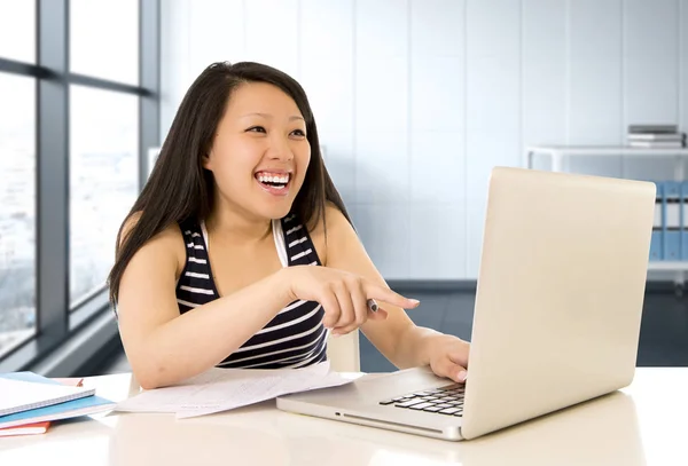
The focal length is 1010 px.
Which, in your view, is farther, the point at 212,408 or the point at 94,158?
the point at 94,158

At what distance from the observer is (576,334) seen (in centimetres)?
111

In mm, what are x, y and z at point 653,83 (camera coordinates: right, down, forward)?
(1655, -804, 5426)

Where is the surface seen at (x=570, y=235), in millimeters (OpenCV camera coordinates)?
(232, 2, 1038)

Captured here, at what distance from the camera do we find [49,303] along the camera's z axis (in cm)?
365

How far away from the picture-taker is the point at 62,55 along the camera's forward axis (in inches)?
149

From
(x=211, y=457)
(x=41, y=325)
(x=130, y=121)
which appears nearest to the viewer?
(x=211, y=457)

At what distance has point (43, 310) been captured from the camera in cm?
362

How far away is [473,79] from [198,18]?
154cm

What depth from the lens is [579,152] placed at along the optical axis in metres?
5.04

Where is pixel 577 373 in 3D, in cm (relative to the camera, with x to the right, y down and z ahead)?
(26, 16, 113)

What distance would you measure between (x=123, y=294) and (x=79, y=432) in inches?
13.2

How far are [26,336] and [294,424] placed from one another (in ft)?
8.65

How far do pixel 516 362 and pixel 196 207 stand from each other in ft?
2.29

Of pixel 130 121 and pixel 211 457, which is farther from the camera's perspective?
pixel 130 121

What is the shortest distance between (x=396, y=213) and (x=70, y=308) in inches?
81.3

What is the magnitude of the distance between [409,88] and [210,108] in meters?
4.07

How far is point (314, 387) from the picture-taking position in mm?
1180

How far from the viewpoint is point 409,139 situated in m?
5.53

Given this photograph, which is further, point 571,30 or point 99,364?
point 571,30

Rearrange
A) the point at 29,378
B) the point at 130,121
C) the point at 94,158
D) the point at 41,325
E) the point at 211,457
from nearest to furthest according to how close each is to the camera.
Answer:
the point at 211,457 → the point at 29,378 → the point at 41,325 → the point at 94,158 → the point at 130,121

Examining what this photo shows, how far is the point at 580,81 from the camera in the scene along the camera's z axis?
5.45m

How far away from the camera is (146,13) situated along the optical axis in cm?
544
